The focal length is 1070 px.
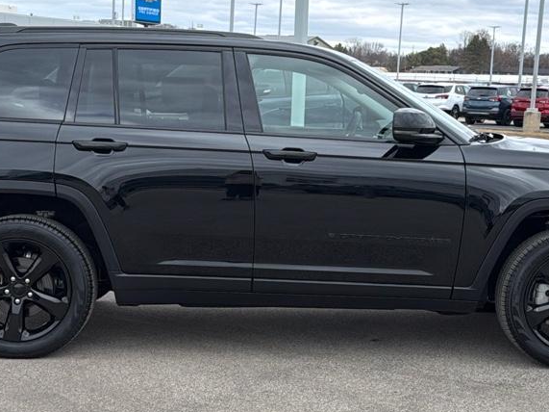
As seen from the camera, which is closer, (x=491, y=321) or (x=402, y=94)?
(x=402, y=94)

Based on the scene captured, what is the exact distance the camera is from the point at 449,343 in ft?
21.2

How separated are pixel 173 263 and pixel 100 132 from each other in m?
0.82

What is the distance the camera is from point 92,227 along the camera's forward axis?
19.2 feet

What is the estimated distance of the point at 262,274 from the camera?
232 inches

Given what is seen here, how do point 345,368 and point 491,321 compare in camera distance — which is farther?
point 491,321

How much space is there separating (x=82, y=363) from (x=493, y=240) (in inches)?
92.5

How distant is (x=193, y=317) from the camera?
279 inches

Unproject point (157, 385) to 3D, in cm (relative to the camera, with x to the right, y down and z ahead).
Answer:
(-60, 92, 546)

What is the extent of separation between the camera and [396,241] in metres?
5.82

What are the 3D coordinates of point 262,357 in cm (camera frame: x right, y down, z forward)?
(-7, 86, 604)

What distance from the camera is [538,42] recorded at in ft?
133

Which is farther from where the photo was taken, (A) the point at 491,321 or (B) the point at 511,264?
(A) the point at 491,321

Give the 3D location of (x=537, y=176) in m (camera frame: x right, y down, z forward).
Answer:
(1.44, -0.16, 5.83)

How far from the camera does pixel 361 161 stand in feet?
19.0

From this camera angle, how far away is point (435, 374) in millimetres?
5724

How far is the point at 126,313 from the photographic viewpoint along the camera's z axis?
7.14 m

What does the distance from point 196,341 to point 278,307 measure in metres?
0.61

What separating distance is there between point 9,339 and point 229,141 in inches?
64.0

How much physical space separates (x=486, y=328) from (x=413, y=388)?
157cm

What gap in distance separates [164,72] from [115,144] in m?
0.51
